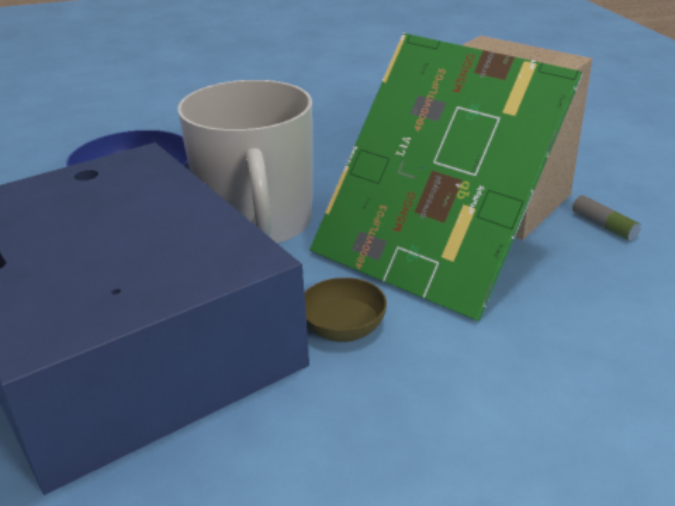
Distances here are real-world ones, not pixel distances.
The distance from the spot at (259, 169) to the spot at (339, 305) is 9.6 centimetres.
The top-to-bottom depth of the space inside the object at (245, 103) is 8.2 centimetres.
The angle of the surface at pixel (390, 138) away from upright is 42 degrees.
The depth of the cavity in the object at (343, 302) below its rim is 1.2 centimetres.
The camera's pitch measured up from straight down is 57 degrees.
